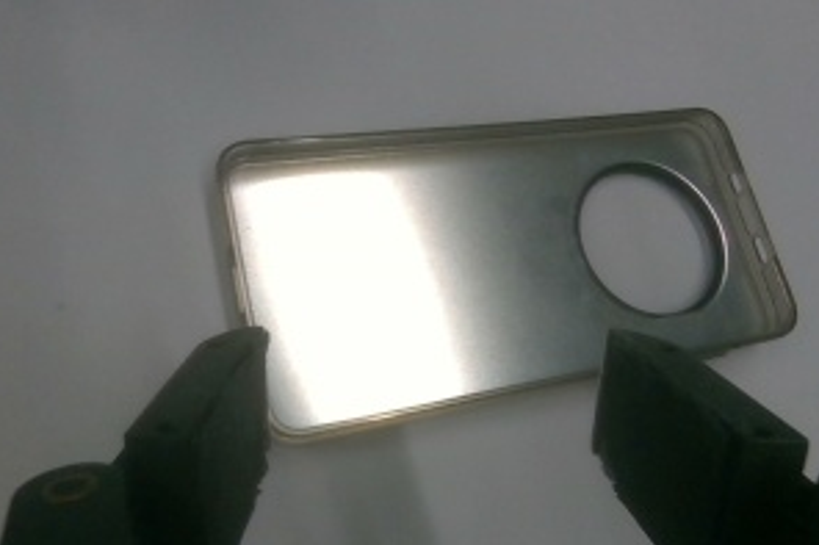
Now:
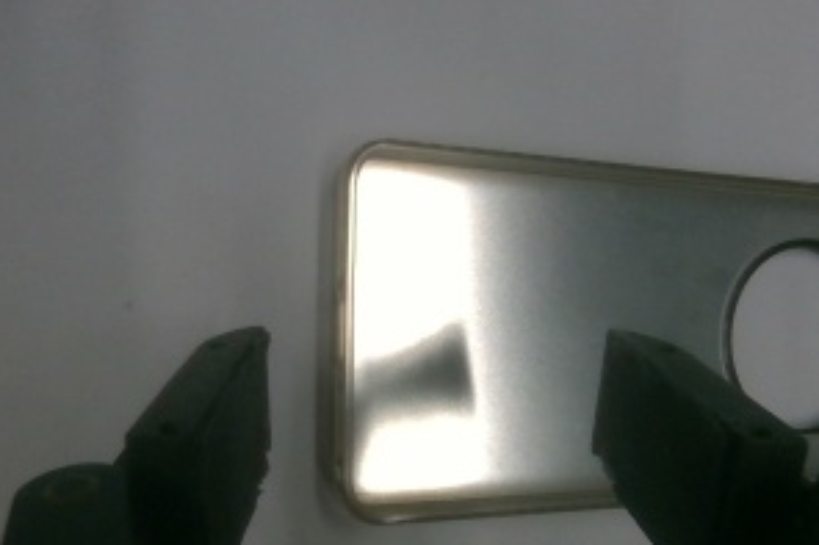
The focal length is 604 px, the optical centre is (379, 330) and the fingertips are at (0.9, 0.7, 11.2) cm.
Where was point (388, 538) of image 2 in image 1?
[330, 454]
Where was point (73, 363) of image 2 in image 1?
[22, 361]
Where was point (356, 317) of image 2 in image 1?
[252, 280]
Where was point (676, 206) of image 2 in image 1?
[503, 156]
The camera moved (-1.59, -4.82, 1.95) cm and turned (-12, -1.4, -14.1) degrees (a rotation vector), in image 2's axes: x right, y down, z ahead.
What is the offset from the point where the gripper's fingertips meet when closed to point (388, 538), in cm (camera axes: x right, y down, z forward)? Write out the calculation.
Match in image 1: (330, 454)
Lens distortion: small
With the camera's turn undone = (330, 454) rotated by (12, 1.4, 14.1) degrees = (333, 313)
Parallax in y = 313 − 538 = -225 px
Pixels from centre = 313 − 330 = -17 px
Depth = (focal length × move down − pixels from centre × move ahead) ÷ parallax = (604 × (-4.82) − (-17) × 1.95) ÷ (-225) = (-2911.28 − (-33.15)) ÷ (-225) = -2878.13 ÷ (-225) = 12.8 cm
Right of the camera = (x − centre x) × depth ÷ focal length = (388 − 379) × 12.8 ÷ 604 = 0.2 cm
Down from the camera = (y − centre y) × depth ÷ focal length = (538 − 330) × 12.8 ÷ 604 = 4.4 cm
Offset = (right, down, depth) − fingertips = (0.2, 4.4, 12.8) − (0.9, 0.7, 11.2) = (-0.7, 3.7, 1.6) cm
Between the fingers? no
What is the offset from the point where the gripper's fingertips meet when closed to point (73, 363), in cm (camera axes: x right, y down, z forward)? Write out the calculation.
Match in image 1: (22, 361)
Lens distortion: small
With the camera's turn undone = (22, 361) rotated by (12, 1.4, 14.1) degrees = (51, 147)
Parallax in y = 147 − 363 = -216 px
Pixels from centre = 147 − 330 = -183 px
Depth = (focal length × move down − pixels from centre × move ahead) ÷ parallax = (604 × (-4.82) − (-183) × 1.95) ÷ (-216) = (-2911.28 − (-356.85)) ÷ (-216) = -2554.43 ÷ (-216) = 11.8 cm
Right of the camera = (x − centre x) × depth ÷ focal length = (73 − 379) × 11.8 ÷ 604 = -6.0 cm
Down from the camera = (y − centre y) × depth ÷ focal length = (363 − 330) × 11.8 ÷ 604 = 0.6 cm
Offset = (right, down, depth) − fingertips = (-6.0, 0.6, 11.8) − (0.9, 0.7, 11.2) = (-6.9, -0.1, 0.6) cm
Between the fingers? no
